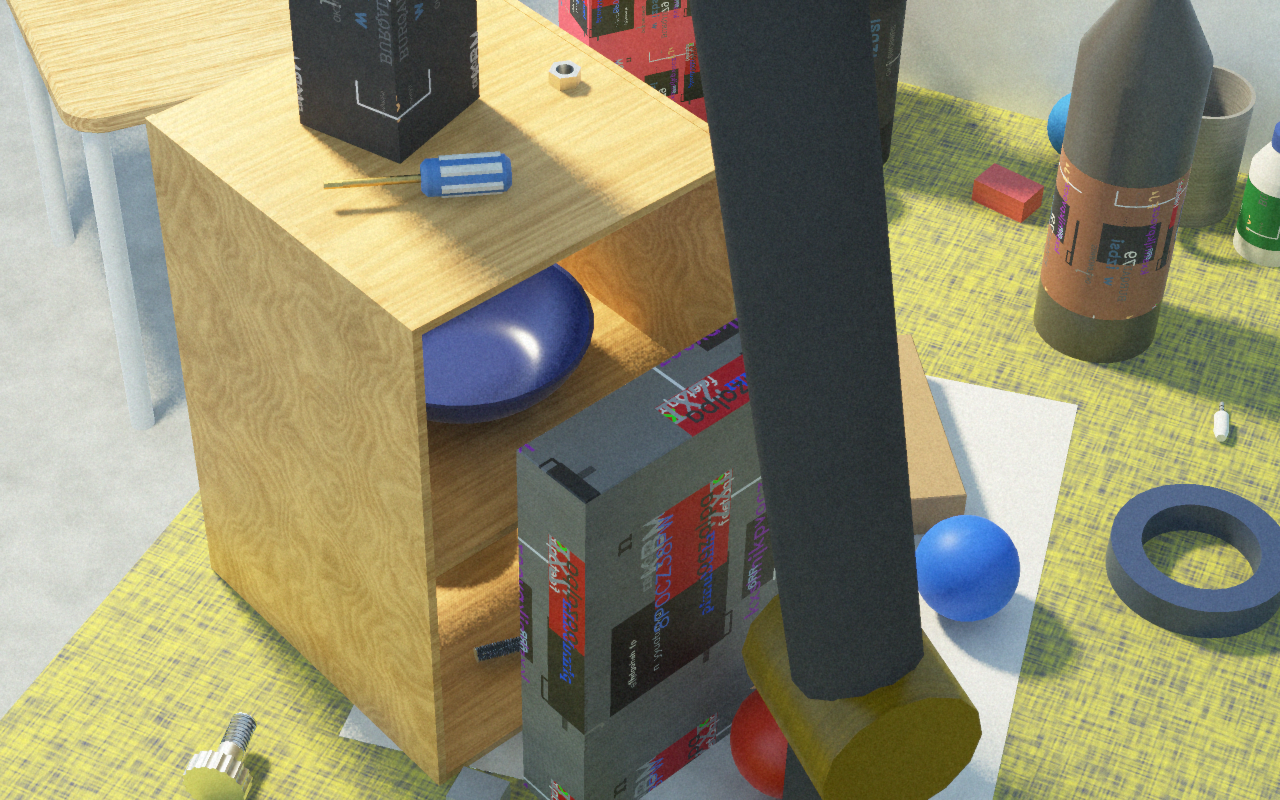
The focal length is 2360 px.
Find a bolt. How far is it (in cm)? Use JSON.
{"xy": [223, 765], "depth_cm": 135.1}
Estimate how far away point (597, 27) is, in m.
1.754
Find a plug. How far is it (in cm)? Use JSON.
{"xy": [1221, 423], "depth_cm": 162.1}
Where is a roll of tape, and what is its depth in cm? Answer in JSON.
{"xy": [1186, 600], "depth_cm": 147.8}
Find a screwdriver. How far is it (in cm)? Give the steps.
Pixel: (448, 176)
Endpoints: (324, 185), (511, 171)
Apparent size = sqrt((511 - 324)^2 + (185 - 171)^2) = 188 px
True size ≈ 9.6 cm
Depth = focal length * true size / apparent size = 2360 * 9.6 / 188 = 120.5 cm
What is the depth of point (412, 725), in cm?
137.7
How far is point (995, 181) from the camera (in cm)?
180.7
